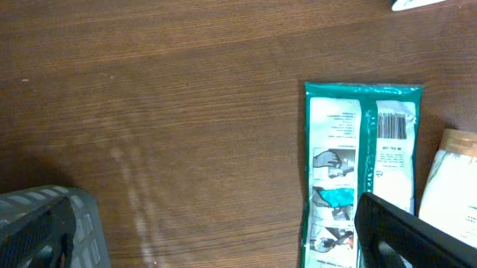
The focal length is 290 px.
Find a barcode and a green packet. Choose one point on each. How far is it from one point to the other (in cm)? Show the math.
Barcode: at (390, 119), depth ≈ 34.4 cm
Green packet: at (361, 115), depth ≈ 34.6 cm
Difference in the image plane ≈ 3.5 cm
Depth difference = 34.6 − 34.4 = 0.2 cm
Total distance = √(difference in the image plane² + depth difference²) = √(3.5² + 0.2²) = 3.5 cm
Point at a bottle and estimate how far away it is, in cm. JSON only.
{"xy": [457, 202], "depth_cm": 31.8}
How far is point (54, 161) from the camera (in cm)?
38.9
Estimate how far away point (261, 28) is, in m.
0.38
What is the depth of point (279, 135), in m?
0.37
